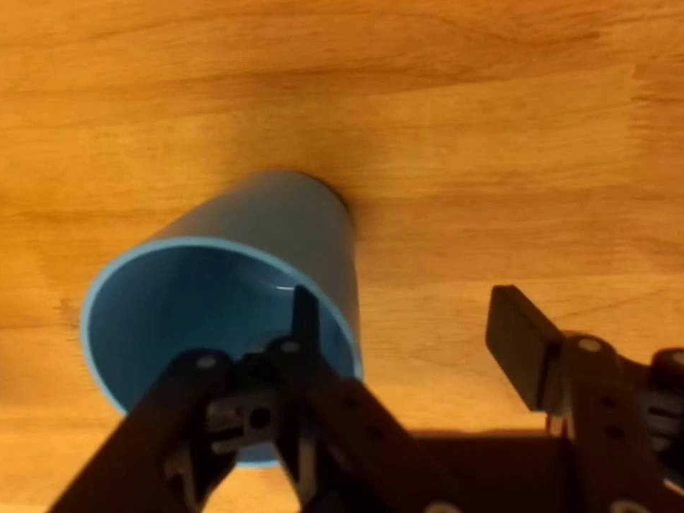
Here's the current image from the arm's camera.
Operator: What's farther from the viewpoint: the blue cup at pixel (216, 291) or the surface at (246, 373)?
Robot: The blue cup at pixel (216, 291).
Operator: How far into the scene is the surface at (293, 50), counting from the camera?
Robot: ~180 millimetres.
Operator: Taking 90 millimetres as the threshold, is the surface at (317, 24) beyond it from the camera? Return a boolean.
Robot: True
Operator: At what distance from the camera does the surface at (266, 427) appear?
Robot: ~116 millimetres.
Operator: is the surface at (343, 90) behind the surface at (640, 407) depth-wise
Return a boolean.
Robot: True
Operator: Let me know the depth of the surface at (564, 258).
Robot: ~205 millimetres.
